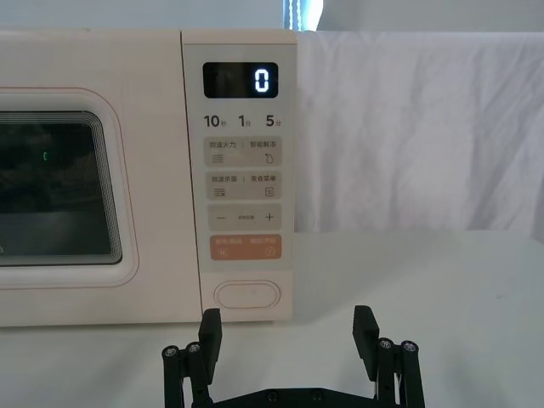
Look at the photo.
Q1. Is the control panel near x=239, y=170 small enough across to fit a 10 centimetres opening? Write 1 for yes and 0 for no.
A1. 1

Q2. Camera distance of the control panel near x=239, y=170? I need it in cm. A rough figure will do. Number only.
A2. 26

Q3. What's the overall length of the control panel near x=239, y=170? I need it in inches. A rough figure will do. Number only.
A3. 9

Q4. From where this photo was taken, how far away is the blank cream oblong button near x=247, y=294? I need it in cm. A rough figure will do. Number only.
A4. 29

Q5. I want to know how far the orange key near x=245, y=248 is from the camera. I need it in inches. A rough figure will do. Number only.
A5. 11

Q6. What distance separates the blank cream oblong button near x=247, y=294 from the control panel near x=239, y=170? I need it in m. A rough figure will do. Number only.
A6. 0.11

